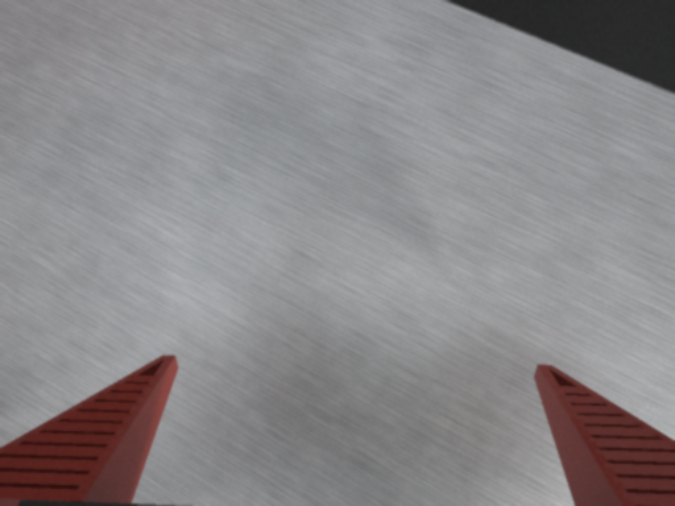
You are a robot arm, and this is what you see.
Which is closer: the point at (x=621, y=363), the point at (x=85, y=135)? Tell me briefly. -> That would be the point at (x=621, y=363).
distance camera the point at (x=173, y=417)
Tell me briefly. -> The camera is 181 millimetres from the point at (x=173, y=417).
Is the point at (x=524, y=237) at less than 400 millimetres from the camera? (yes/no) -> yes
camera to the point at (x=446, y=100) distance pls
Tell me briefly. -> Approximately 182 millimetres.
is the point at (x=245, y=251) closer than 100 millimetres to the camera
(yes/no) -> no
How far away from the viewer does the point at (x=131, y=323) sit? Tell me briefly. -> Maybe 187 millimetres.
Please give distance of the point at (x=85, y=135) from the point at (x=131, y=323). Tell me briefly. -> roughly 81 millimetres
